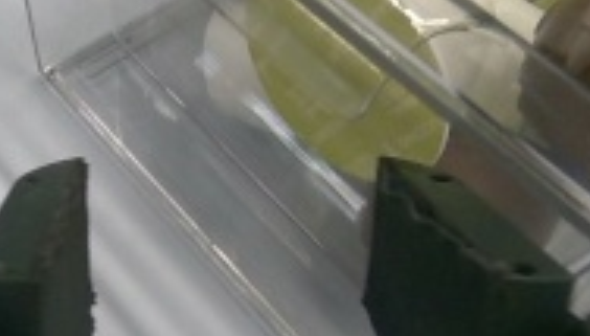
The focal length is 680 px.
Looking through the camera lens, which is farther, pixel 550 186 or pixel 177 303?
pixel 177 303

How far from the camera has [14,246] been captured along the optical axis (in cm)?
7.5

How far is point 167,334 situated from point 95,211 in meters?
0.043

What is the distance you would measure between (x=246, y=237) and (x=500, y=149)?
11.6cm

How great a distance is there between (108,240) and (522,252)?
135 millimetres

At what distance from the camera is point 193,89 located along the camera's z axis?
0.733 ft

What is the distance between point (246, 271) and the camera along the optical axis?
0.634 feet

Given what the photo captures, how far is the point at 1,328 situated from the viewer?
69mm

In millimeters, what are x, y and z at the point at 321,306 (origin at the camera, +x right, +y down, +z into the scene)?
(6, 38, 193)

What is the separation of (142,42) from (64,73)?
0.029 metres

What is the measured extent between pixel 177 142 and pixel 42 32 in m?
0.064

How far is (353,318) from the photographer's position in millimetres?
192

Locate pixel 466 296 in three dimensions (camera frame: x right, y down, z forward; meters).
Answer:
(0.018, 0.014, 0.080)

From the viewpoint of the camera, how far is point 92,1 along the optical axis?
218 millimetres

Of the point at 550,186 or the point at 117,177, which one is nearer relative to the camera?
the point at 550,186

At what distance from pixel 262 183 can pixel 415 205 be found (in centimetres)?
11.8

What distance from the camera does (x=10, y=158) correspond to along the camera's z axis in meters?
0.198

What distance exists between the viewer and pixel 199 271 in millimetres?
191

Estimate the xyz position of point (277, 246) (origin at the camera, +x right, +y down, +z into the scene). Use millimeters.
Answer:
(-6, 23, 199)

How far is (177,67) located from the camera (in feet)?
0.741
